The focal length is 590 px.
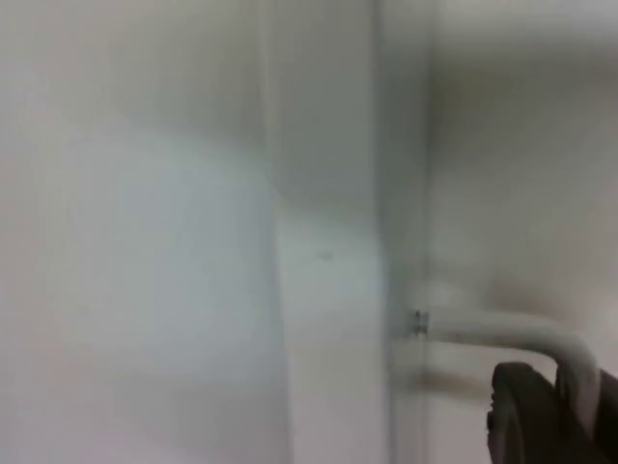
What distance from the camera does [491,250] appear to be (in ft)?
0.422

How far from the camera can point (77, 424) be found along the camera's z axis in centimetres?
18.5

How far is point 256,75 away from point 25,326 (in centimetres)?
10.7

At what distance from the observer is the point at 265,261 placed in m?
0.148

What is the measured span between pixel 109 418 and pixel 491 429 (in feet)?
0.376

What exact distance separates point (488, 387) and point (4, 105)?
0.143m

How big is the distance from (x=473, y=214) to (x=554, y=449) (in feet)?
0.182

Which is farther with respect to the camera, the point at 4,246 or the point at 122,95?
the point at 4,246

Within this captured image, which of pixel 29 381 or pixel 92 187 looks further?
pixel 29 381

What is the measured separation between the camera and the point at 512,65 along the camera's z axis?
117 mm

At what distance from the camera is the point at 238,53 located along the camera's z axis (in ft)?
0.440

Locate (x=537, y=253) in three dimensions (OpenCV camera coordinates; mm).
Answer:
(47, 2, 126)

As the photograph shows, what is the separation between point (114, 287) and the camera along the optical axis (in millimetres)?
166

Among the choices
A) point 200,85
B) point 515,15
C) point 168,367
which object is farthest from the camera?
point 168,367

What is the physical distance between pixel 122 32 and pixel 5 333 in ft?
0.328

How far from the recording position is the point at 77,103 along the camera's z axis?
0.498 ft

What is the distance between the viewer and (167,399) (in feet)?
0.562

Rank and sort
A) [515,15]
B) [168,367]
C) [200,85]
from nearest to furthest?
[515,15]
[200,85]
[168,367]

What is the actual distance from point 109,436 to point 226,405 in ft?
0.146

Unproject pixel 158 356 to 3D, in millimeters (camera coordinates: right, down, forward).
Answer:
(-43, 32, 168)

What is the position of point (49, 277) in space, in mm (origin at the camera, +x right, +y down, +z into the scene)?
(-76, 10, 172)

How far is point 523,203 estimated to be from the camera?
0.124 meters

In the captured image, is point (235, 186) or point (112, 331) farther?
point (112, 331)
